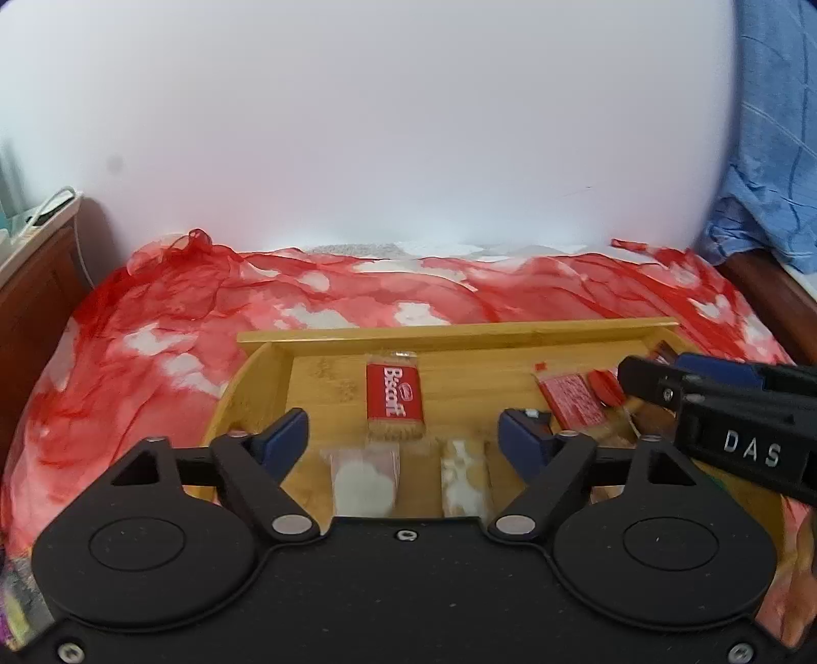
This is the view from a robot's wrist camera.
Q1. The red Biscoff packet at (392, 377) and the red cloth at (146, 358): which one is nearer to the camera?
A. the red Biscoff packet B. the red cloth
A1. A

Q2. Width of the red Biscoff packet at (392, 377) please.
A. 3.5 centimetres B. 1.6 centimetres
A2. A

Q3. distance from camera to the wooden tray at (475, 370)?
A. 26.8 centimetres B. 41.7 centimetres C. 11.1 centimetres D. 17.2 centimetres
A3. A

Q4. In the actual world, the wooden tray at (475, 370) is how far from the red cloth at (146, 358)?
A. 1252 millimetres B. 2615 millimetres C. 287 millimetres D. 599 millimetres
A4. C

